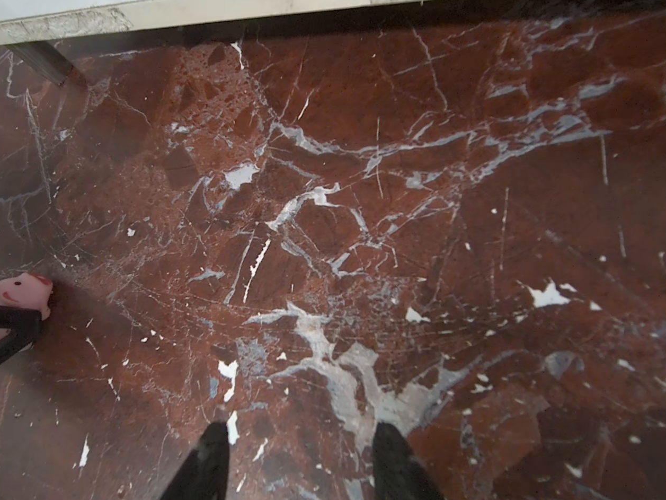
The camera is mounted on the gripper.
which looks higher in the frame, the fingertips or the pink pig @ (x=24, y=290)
the pink pig @ (x=24, y=290)

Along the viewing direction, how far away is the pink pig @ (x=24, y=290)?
around 8.3 inches

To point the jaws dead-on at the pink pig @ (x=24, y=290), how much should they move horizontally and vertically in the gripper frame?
left: 6.4 inches, down: 1.3 inches

